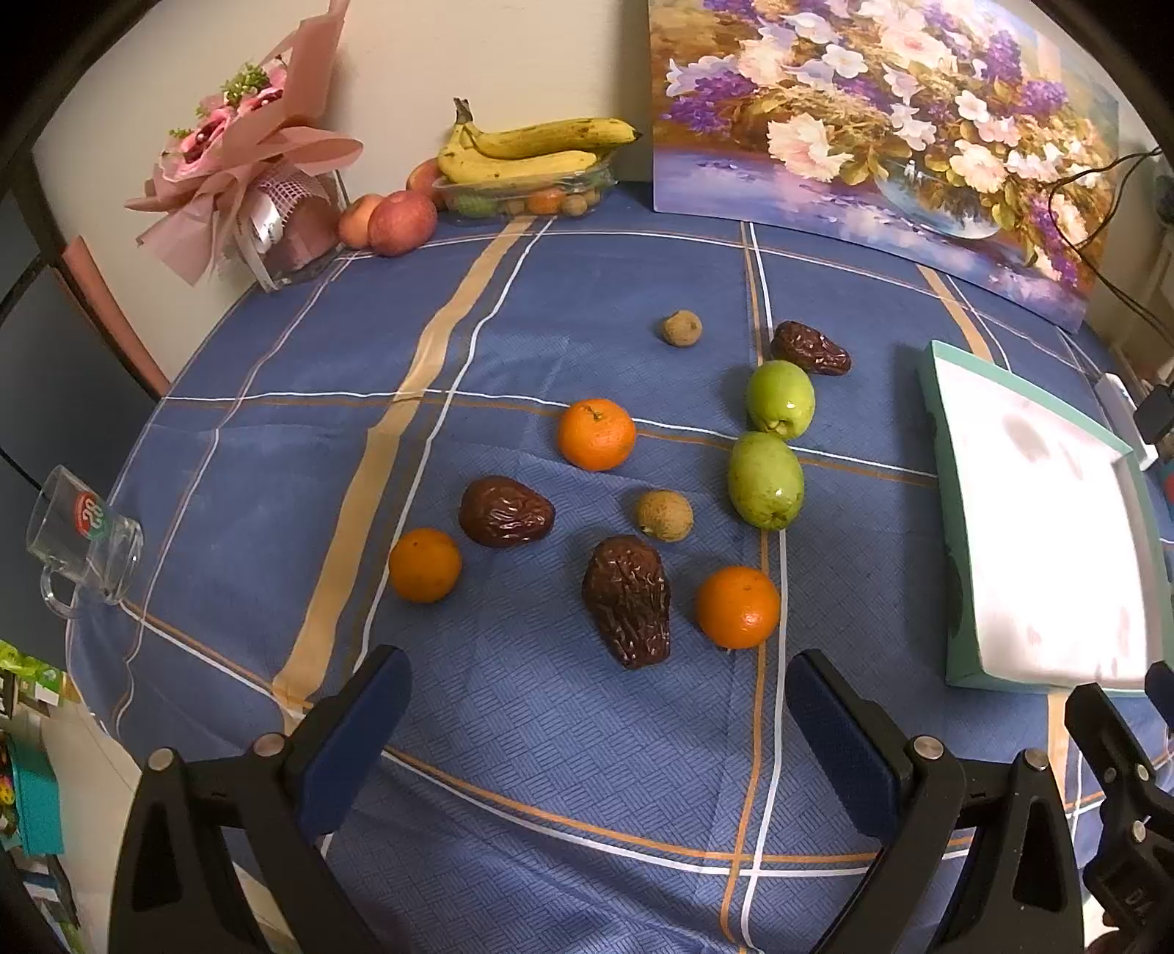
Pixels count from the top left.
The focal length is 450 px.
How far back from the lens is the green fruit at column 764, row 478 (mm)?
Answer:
About 191 millimeters from the camera.
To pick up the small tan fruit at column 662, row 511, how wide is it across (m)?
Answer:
Just about 0.026 meters.
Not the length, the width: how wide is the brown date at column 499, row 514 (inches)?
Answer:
About 1.7 inches, judging by the image.
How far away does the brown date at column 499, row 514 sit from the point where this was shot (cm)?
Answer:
About 20.2 centimeters.
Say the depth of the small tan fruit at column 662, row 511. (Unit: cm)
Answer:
Roughly 20.1 centimeters from the viewpoint.
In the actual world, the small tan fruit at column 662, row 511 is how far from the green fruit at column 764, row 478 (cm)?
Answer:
I'd say 4.9 centimeters.
